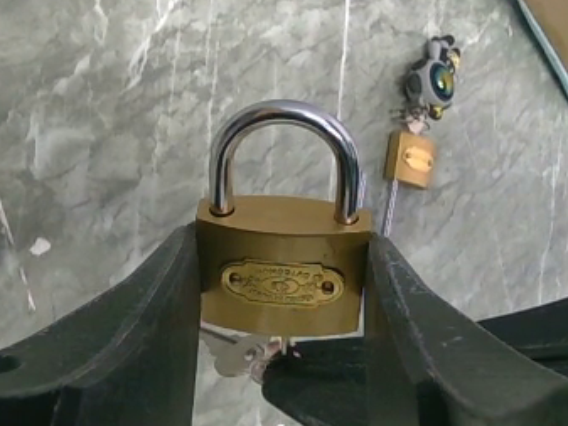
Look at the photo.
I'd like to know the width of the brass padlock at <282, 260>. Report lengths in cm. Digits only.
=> 4
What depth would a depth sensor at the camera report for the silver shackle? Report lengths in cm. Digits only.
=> 13
